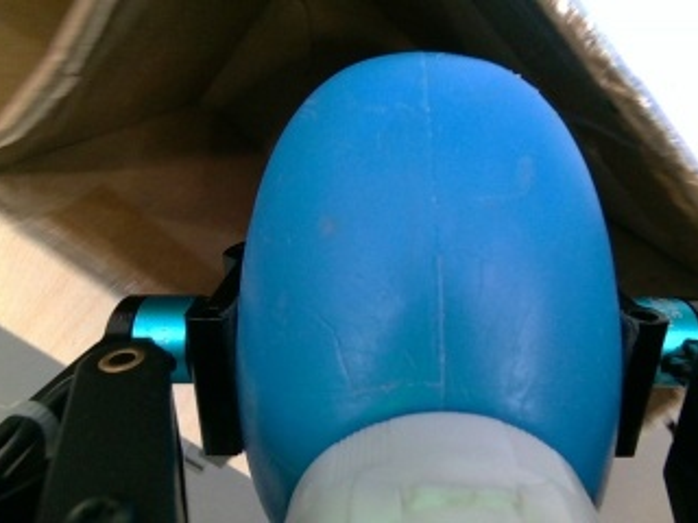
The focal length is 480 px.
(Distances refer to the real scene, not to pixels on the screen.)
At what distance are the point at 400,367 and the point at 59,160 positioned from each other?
95 millimetres

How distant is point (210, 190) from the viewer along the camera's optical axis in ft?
0.539

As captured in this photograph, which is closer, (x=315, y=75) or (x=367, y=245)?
(x=367, y=245)

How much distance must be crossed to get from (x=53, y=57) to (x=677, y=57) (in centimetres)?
27.6

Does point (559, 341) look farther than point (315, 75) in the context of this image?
No

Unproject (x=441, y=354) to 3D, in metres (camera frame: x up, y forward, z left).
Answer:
(-0.013, 0.065, -0.013)

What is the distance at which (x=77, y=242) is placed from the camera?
9.7 centimetres

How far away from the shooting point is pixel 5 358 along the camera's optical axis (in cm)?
112.9

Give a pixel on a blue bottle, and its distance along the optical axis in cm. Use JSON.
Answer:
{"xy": [428, 271], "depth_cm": 6.8}

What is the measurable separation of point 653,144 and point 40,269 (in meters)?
0.328

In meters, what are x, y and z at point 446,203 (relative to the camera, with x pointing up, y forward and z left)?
(0.009, 0.071, -0.015)

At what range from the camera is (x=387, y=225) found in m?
0.071

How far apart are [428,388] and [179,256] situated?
0.239 ft

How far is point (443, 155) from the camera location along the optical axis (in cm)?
7.3

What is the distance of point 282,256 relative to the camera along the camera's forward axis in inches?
2.91

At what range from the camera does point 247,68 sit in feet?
0.775

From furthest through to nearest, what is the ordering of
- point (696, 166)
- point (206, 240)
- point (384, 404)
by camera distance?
point (206, 240) → point (696, 166) → point (384, 404)

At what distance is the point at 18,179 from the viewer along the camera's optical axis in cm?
9.6
